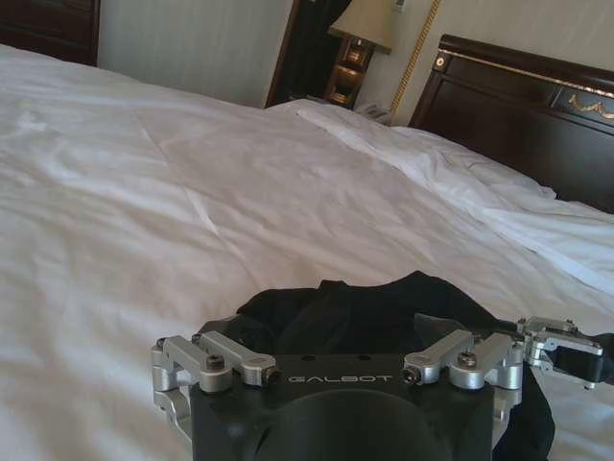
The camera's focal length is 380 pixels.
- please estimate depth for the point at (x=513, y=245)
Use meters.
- Approximately 0.956 m.
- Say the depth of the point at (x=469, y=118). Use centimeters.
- Approximately 206.3 cm.
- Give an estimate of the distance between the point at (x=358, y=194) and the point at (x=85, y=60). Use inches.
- They're about 90.0 in apart.
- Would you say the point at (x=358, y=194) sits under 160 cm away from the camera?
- Yes.
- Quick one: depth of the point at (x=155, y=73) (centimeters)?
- 299.5 cm from the camera.
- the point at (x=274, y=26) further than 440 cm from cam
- No.
